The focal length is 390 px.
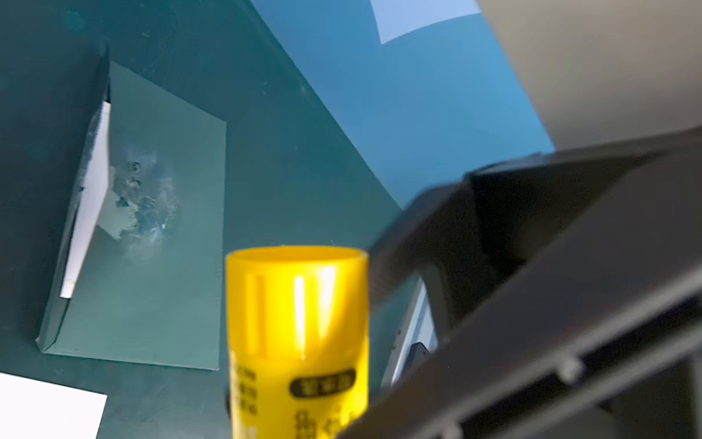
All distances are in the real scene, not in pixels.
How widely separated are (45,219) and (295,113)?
0.280 meters

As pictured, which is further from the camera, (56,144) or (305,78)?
(305,78)

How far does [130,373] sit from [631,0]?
0.851 ft

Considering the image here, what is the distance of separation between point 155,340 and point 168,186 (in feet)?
0.360

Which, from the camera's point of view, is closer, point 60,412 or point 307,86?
point 60,412

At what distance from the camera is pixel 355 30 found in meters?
0.475

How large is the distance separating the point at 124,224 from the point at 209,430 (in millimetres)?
142

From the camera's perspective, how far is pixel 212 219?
0.302 metres

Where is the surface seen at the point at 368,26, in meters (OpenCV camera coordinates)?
(0.016, -0.206, 0.472)

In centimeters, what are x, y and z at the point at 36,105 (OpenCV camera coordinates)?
(-20.4, -6.9, 23.2)

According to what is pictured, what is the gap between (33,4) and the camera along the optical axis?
0.255 m

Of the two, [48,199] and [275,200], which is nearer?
[48,199]

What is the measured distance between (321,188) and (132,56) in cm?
20.8

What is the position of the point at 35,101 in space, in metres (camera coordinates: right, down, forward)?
(-0.204, -0.072, 0.232)

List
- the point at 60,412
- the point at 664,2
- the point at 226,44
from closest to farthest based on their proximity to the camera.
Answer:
the point at 664,2
the point at 60,412
the point at 226,44

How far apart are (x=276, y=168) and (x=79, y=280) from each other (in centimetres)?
20.7

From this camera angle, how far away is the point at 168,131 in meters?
0.302

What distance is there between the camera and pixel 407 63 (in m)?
0.482

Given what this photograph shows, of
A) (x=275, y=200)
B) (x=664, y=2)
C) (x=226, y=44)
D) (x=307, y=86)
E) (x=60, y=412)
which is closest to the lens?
(x=664, y=2)

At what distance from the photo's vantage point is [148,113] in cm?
29.3

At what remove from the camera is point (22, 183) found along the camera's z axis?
0.209m

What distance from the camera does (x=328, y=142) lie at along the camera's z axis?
46.8 cm

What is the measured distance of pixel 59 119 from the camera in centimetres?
23.9
